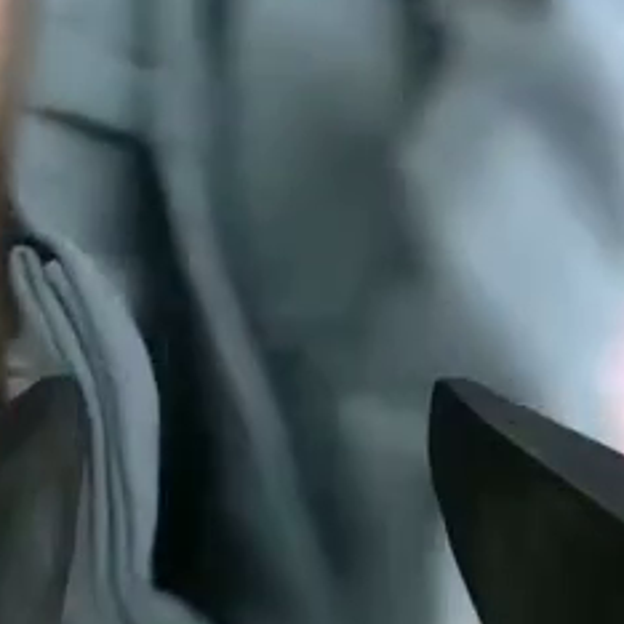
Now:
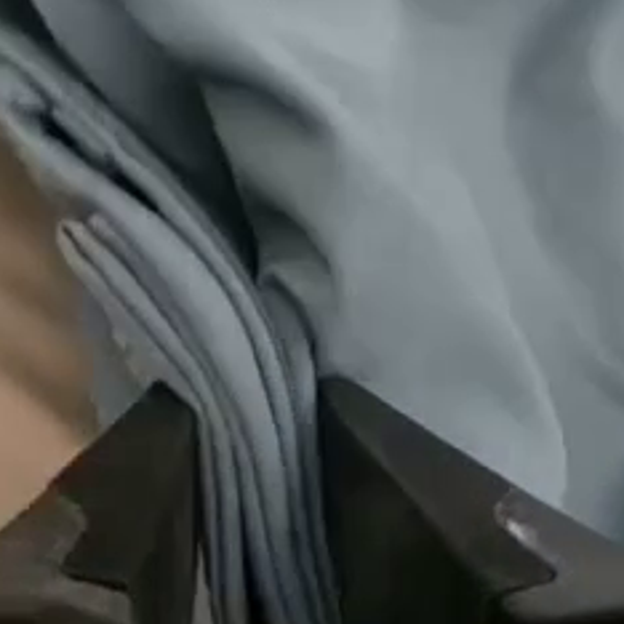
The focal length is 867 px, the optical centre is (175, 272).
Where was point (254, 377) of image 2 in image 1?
moved
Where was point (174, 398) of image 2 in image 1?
on the gripper
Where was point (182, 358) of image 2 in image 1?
moved
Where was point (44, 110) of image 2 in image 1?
moved
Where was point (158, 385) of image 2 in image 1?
on the gripper
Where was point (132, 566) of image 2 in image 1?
on the gripper
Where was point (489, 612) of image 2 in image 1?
on the gripper
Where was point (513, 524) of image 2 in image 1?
on the gripper
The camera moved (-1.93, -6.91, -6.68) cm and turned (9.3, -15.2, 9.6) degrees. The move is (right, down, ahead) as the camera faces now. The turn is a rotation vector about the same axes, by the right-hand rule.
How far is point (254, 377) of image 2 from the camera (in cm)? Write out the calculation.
Match in image 1: it moved, so can't triangulate
Depth ≈ 10.0 cm
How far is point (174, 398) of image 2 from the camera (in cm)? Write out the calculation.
Match in image 1: it moves with the camera, so can't triangulate
Depth ≈ 9.8 cm
